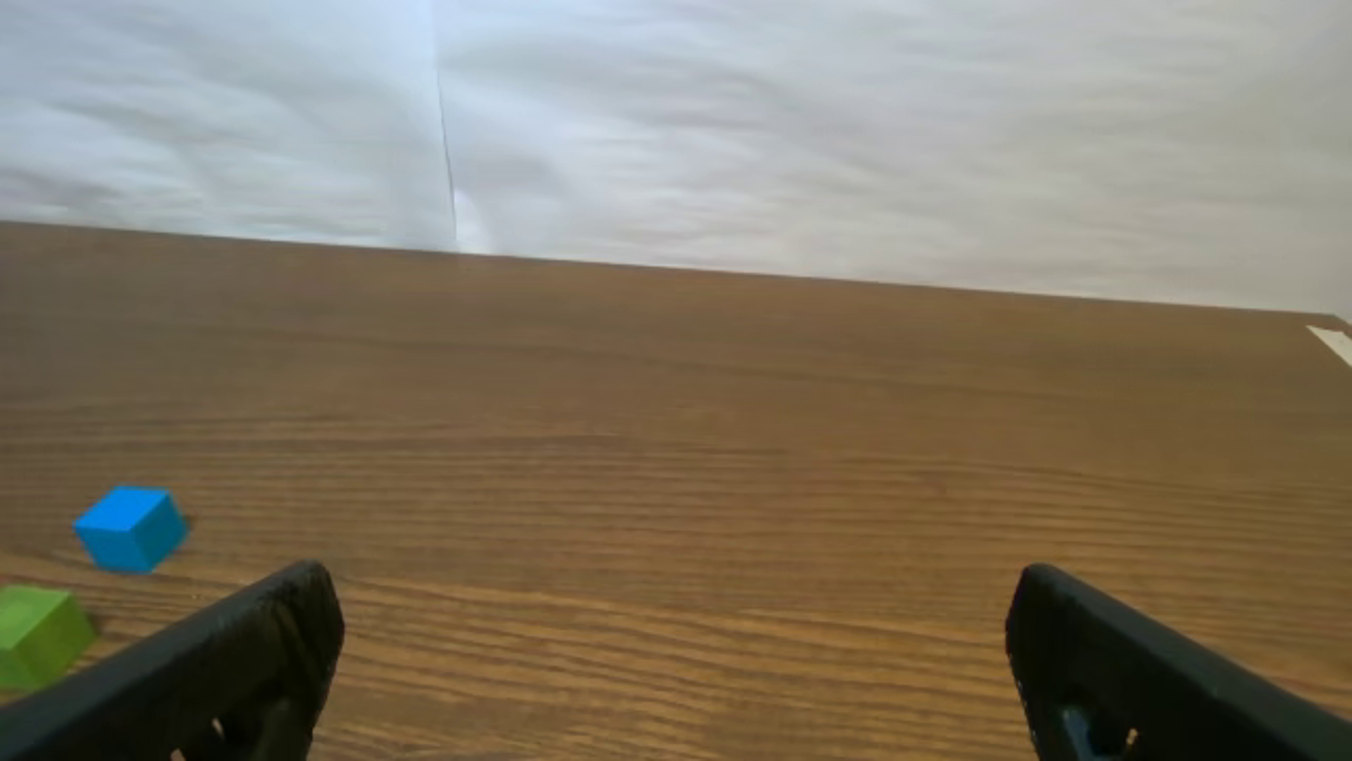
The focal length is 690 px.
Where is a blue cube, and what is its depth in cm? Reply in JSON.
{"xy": [127, 525], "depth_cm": 30.3}
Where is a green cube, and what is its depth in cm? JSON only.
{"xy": [39, 633], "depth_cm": 25.5}
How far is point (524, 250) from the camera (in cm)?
63.8
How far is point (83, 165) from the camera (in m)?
0.628
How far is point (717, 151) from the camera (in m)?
0.575
